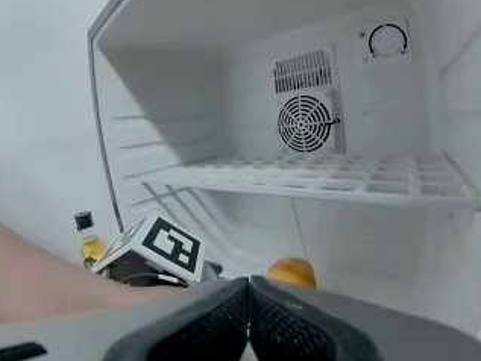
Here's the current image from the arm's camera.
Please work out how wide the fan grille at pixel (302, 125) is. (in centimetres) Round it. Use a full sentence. In reality, the fan grille at pixel (302, 125) is 8 cm wide.
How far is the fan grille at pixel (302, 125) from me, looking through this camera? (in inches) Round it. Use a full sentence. The distance from the camera to the fan grille at pixel (302, 125) is 12 in.
